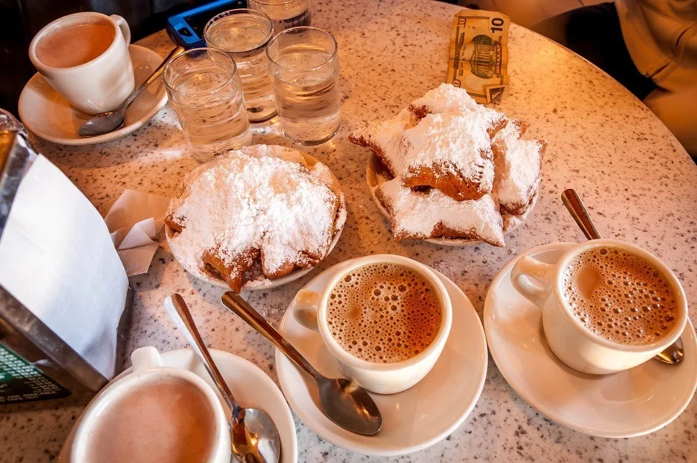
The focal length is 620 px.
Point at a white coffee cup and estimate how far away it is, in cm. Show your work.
Location: (573, 330)
Edges: (511, 278), (667, 346)
Size in the image = sqrt((667 - 511)^2 + (346 - 278)^2) = 170 px
True size: about 11.0 cm
Distance = focal length * true size / size in the image = 620 * 11.0 / 170 = 40.1 cm
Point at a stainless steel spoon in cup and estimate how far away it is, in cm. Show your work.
Location: (594, 233)
Edges: (564, 190), (677, 362)
Size in the image = sqrt((677 - 564)^2 + (362 - 190)^2) = 206 px
True size: about 15.9 cm
Distance = focal length * true size / size in the image = 620 * 15.9 / 206 = 47.9 cm
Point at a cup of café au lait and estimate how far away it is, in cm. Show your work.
Location: (604, 305)
Edges: (512, 282), (685, 323)
Size in the image = sqrt((685 - 512)^2 + (323 - 282)^2) = 178 px
True size: about 11.4 cm
Distance = focal length * true size / size in the image = 620 * 11.4 / 178 = 39.7 cm
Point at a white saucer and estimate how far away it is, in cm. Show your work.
Location: (403, 407)
Edges: (282, 386), (483, 382)
Size in the image = sqrt((483 - 282)^2 + (386 - 382)^2) = 201 px
True size: about 12.9 cm
Distance = focal length * true size / size in the image = 620 * 12.9 / 201 = 39.8 cm
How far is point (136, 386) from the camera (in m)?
0.346
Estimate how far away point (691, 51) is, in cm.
65.8
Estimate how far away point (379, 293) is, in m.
0.401
